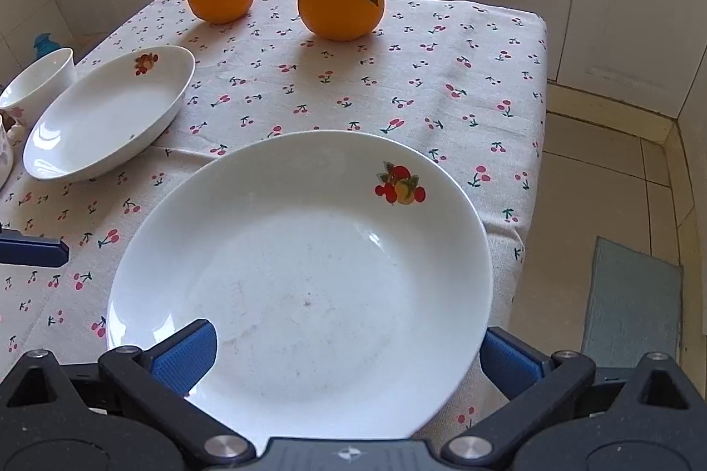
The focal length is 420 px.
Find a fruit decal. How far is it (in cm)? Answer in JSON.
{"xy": [398, 187], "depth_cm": 21.4}
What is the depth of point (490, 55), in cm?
33.2
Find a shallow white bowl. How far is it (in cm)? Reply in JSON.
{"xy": [346, 305], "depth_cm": 18.7}
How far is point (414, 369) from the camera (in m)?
0.149
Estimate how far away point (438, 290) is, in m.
0.173
